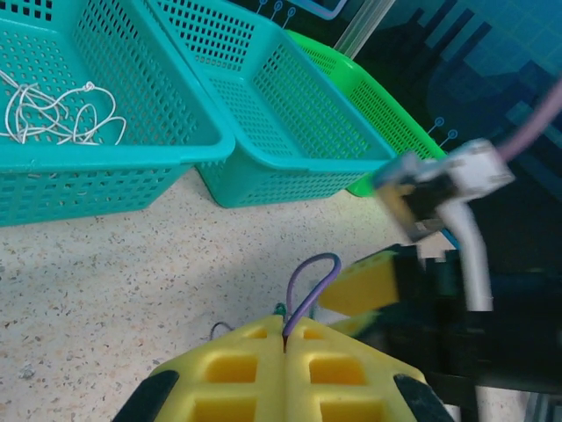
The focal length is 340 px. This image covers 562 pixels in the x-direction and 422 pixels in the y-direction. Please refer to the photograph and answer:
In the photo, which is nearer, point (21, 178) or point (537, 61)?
point (21, 178)

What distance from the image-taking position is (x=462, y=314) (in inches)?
5.76

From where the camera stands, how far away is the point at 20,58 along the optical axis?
0.349 metres

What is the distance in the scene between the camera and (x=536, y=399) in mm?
452

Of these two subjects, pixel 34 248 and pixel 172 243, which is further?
pixel 172 243

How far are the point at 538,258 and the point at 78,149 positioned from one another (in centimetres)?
70.8

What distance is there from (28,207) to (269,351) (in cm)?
22.5

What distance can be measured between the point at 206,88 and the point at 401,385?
29.5 cm

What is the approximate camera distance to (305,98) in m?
0.533

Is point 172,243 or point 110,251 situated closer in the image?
point 110,251

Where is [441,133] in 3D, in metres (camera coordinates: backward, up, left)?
(-0.679, 0.154, -0.320)

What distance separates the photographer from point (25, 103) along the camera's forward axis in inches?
11.30

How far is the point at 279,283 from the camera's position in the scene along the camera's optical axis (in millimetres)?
343

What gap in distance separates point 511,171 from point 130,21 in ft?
2.092

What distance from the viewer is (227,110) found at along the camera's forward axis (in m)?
0.298

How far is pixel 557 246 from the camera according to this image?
22.70 inches

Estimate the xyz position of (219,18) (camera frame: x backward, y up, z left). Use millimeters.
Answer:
(-516, 292, 94)
